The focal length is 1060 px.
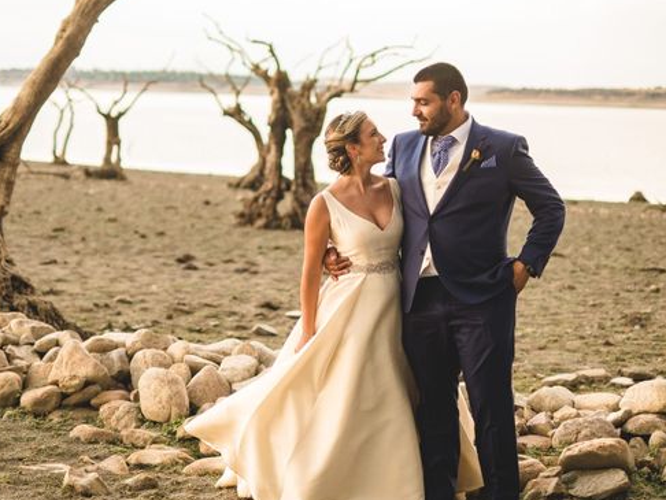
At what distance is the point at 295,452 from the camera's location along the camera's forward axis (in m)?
4.54

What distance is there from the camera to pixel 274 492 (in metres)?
4.60

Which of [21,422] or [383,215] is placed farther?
[21,422]

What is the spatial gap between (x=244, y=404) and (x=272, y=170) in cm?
1257

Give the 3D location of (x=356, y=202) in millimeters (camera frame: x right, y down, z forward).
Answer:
(103, -208, 4604)

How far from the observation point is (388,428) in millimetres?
4523

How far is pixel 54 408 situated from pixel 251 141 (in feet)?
121

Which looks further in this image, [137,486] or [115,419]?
[115,419]

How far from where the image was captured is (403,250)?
4.55 meters

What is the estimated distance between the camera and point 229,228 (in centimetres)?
1645

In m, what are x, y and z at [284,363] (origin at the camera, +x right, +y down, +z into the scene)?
(-0.21, 0.50, 4.68)

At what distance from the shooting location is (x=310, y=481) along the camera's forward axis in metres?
4.46

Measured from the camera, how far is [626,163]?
34602 millimetres

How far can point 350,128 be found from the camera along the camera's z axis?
450 cm

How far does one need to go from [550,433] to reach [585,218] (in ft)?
43.2

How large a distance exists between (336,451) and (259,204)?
12301 millimetres

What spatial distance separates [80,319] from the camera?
925cm

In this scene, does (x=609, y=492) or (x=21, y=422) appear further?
(x=21, y=422)

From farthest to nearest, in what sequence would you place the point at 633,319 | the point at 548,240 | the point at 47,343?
1. the point at 633,319
2. the point at 47,343
3. the point at 548,240

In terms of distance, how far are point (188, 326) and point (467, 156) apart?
17.4 ft

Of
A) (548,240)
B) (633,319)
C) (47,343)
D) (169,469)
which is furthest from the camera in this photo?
(633,319)

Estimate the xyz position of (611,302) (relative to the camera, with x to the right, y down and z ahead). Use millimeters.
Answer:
(2855, 533, 11003)

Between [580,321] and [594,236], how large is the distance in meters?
6.50
